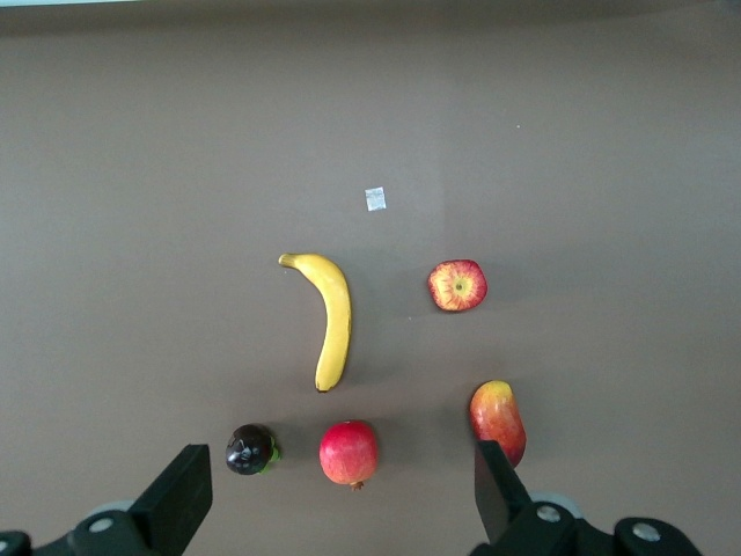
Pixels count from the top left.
If you stuck a marker halfway between the red apple at <456, 283> and the banana at <320, 271>, which side of the marker would the banana at <320, 271> be on, right or left? Answer: Left.
Which way, left or right in the camera's view, would the banana at <320, 271> move if kicked on the side turned away from the red apple at <456, 283>? Answer: Right.
